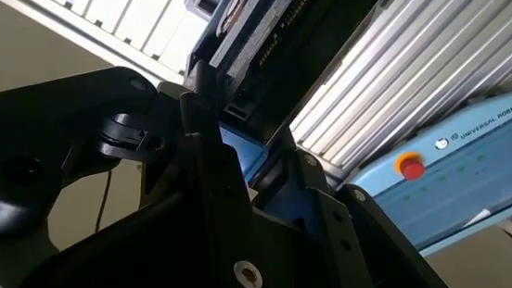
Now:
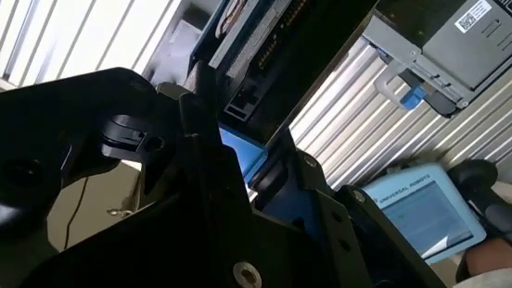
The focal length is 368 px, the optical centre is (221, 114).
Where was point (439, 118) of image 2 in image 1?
out of view
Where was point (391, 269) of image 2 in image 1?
on the gripper
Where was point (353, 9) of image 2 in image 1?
moved
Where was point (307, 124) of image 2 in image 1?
[382, 45]
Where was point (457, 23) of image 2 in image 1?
out of view
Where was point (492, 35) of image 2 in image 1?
out of view
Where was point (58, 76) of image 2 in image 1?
out of view
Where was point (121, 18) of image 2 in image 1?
out of view
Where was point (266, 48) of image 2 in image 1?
moved
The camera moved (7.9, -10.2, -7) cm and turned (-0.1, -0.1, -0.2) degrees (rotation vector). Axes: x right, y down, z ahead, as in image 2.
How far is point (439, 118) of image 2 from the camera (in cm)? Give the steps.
Same point in image 1: out of view, so can't triangulate
Depth ≈ 52.2 cm
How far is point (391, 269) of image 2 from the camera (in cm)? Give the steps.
Same point in image 1: it moves with the camera, so can't triangulate
Depth ≈ 9.4 cm
